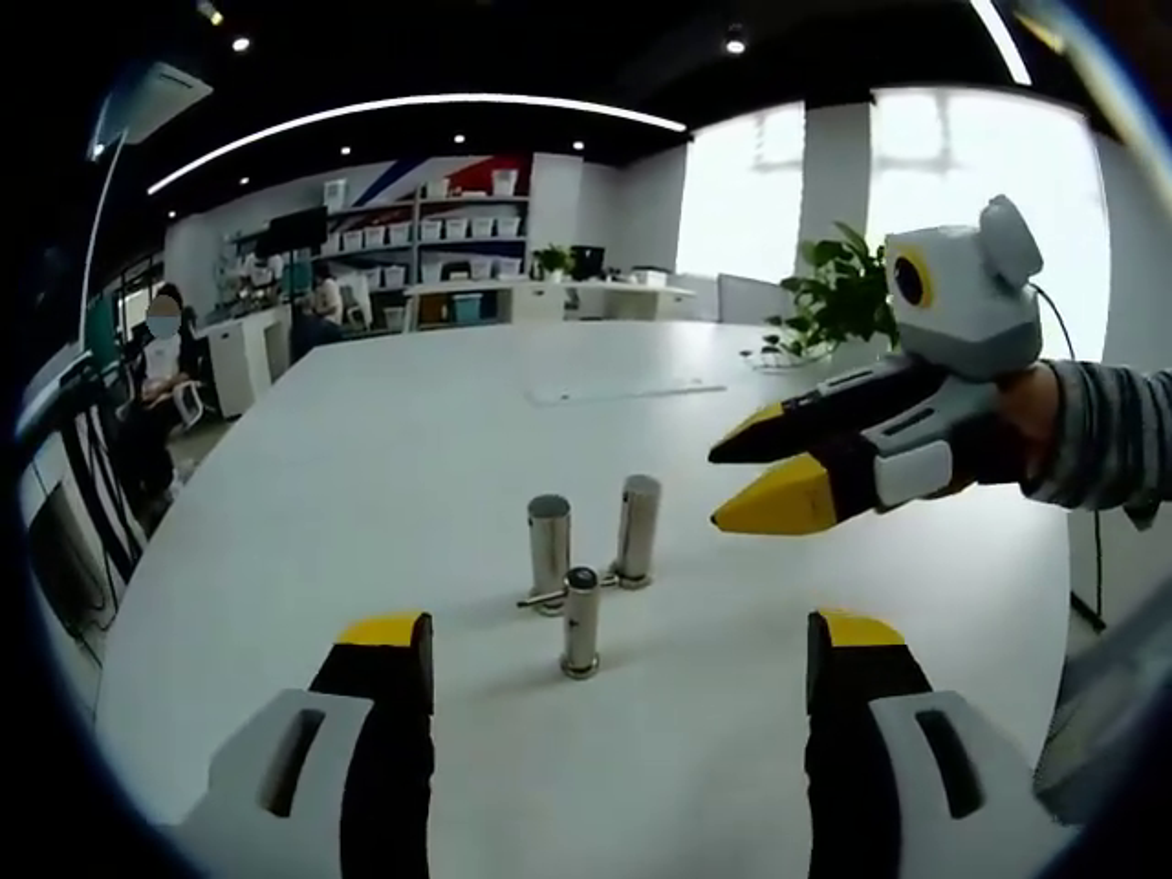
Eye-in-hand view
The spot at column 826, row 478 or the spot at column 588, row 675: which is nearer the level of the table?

spot at column 588, row 675

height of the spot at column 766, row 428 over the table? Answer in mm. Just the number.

103

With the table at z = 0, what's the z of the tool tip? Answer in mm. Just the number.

65

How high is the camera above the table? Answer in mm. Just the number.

169

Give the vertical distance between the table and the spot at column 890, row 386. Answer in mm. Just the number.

136

